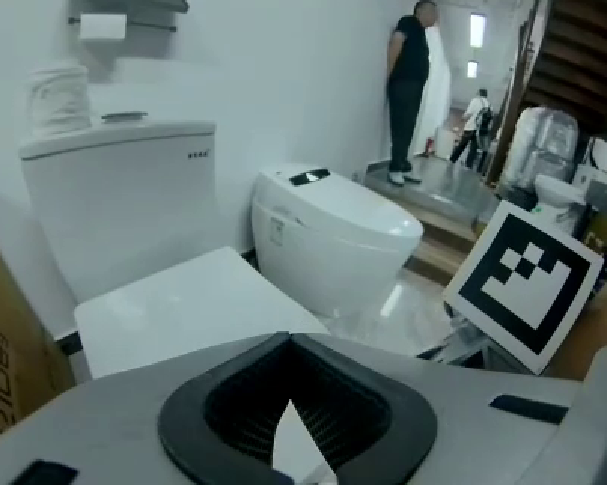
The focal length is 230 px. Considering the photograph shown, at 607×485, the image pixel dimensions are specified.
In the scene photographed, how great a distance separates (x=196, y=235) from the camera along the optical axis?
47.9 cm

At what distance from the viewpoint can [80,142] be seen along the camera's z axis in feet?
0.750

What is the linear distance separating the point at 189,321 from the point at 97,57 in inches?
25.24

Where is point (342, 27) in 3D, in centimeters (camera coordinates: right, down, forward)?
(22.8, -110.7, 89.0)

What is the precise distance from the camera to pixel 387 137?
2074 millimetres

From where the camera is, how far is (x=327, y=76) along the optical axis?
985 mm

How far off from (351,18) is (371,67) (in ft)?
1.376

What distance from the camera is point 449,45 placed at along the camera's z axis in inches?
112.06

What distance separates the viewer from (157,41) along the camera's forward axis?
396mm

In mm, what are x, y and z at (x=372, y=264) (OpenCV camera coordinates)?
(229, 73, 742)

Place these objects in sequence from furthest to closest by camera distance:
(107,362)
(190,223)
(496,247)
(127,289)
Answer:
(190,223) → (127,289) → (107,362) → (496,247)

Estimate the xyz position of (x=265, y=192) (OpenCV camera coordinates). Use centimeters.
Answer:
(-14.1, -19.0, 83.0)

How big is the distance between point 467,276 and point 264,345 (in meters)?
0.105

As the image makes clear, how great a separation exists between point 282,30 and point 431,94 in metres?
3.278

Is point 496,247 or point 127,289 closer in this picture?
point 496,247

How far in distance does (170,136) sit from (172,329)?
336 mm

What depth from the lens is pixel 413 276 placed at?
1290 mm

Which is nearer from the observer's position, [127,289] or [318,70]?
[127,289]

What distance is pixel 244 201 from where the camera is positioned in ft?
3.107

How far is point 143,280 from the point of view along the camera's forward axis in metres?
0.377

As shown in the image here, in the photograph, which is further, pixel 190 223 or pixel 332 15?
pixel 332 15

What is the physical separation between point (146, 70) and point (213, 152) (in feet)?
1.138

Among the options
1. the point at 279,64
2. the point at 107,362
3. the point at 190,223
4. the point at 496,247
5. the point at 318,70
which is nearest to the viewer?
the point at 496,247
